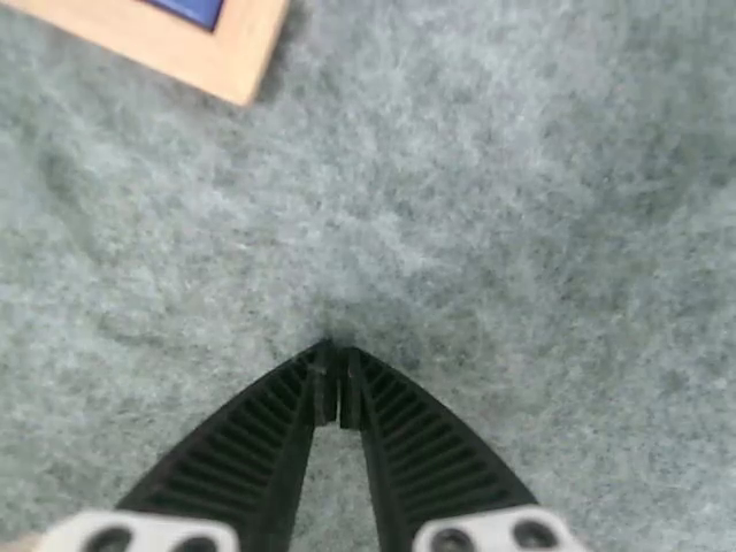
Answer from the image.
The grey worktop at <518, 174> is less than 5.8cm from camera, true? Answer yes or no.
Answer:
no
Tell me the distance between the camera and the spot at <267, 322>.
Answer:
11.5cm
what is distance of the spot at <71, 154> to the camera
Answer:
10.2cm
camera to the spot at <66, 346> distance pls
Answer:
11.3cm
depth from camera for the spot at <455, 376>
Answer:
12.2cm
